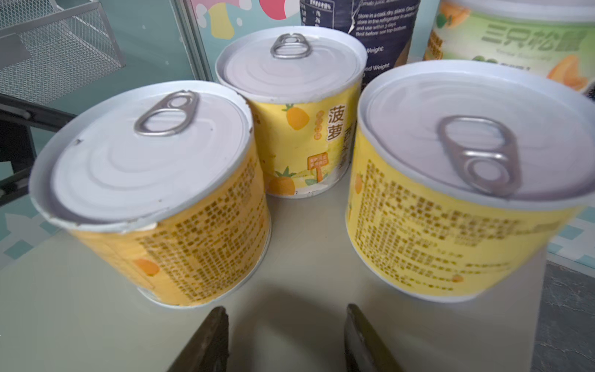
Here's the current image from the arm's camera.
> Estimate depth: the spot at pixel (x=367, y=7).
Maybe 12.9 cm.
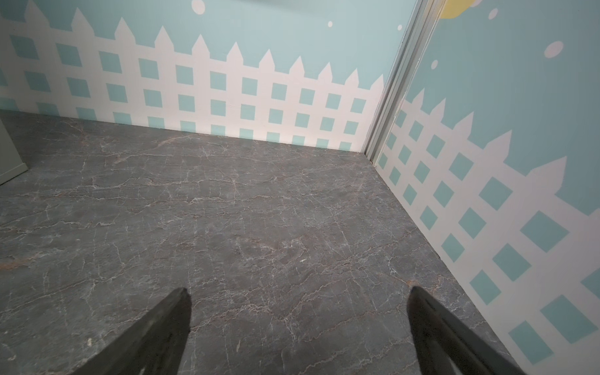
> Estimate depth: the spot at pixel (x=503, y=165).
Maybe 28.0 cm.
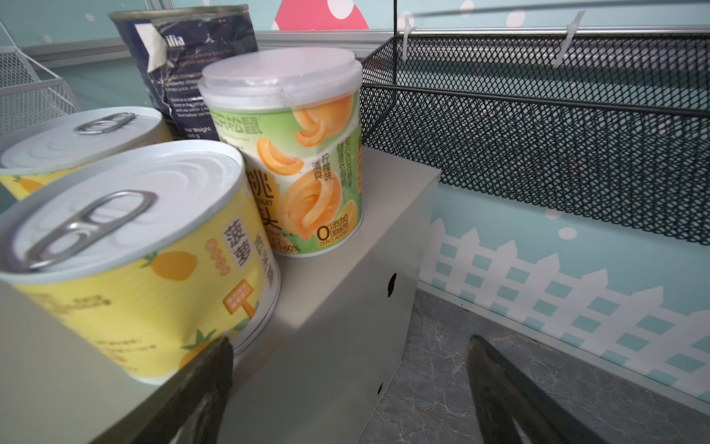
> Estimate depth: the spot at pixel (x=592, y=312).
Maybe 41.1 cm.
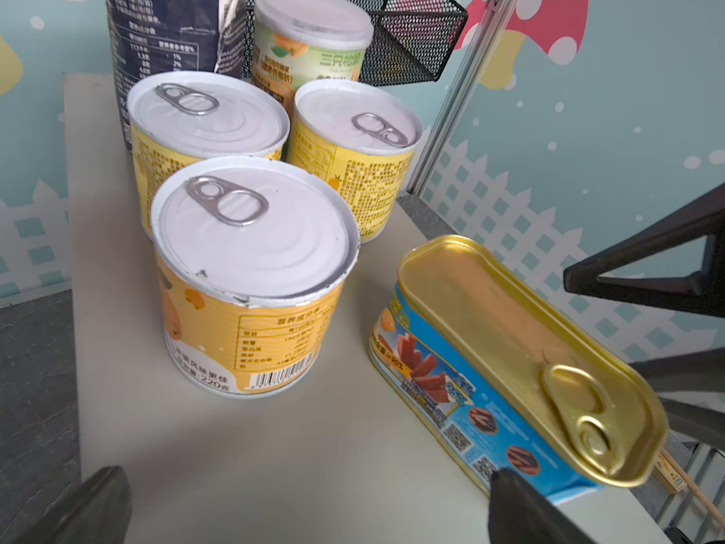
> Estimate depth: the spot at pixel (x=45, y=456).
Maybe 36.8 cm.
